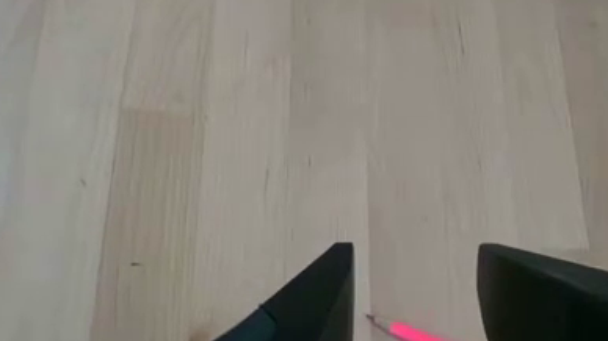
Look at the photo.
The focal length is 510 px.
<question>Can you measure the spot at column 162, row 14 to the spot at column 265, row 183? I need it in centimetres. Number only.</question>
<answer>12.4</answer>
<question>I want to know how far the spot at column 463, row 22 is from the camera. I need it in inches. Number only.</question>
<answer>13.6</answer>
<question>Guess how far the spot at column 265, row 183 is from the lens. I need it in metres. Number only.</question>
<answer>0.296</answer>
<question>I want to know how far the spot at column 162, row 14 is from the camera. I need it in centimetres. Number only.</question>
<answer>32.3</answer>
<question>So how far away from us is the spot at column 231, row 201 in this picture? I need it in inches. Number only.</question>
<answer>11.4</answer>
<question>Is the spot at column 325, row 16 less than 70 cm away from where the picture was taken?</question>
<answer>Yes</answer>
